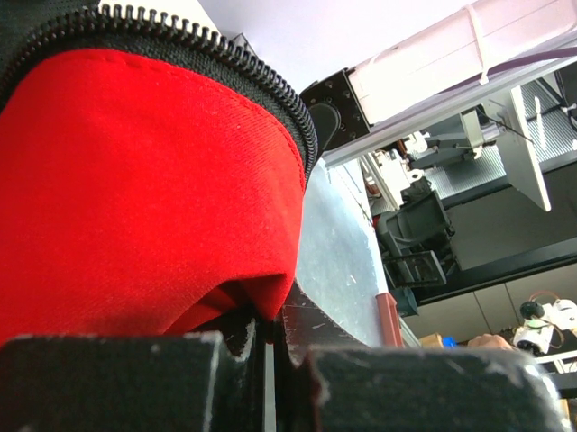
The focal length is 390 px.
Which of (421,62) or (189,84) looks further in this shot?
(421,62)

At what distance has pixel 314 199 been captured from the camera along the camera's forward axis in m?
0.639

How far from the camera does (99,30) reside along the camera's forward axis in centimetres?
8.0

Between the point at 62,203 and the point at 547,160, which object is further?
the point at 547,160

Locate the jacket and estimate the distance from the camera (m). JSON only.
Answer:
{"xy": [116, 207], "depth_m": 0.076}

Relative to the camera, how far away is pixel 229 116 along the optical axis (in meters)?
0.085

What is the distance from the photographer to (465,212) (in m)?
4.652

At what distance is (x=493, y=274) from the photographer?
170.74 inches

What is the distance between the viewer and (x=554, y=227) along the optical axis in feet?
13.997

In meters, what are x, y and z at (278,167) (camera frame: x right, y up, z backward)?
(-0.003, 0.012, -0.096)

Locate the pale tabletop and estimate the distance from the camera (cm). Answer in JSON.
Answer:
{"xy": [337, 261], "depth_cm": 62.3}

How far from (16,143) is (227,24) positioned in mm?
648

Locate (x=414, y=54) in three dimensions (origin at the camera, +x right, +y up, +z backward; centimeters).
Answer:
(11.0, 14.3, -34.6)

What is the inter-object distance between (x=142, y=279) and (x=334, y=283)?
0.510m

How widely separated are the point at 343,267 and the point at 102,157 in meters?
0.581

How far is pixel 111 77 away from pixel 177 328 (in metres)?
0.056

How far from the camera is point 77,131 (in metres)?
0.076

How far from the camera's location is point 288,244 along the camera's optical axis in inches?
3.80

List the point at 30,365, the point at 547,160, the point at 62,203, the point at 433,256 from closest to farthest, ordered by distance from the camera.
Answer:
the point at 30,365 < the point at 62,203 < the point at 433,256 < the point at 547,160
